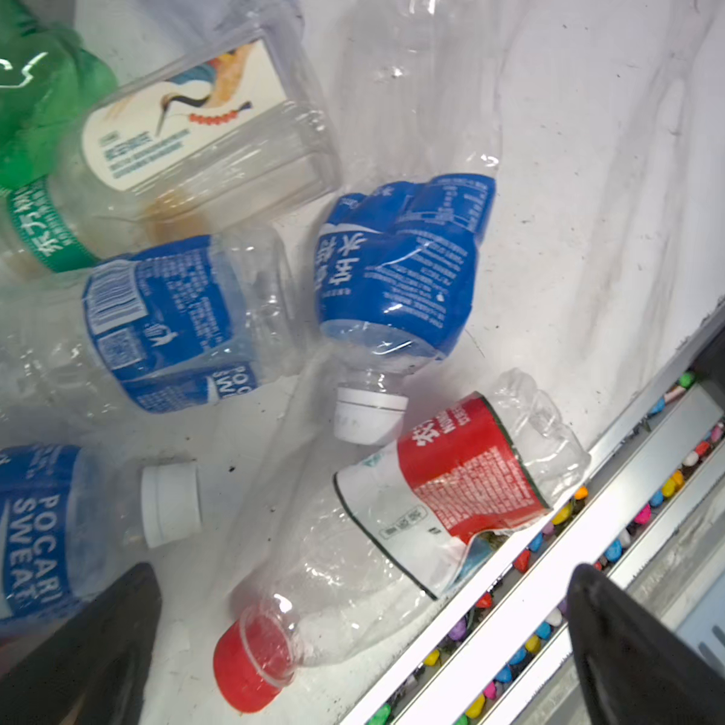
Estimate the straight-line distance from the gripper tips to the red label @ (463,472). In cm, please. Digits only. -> 6.6
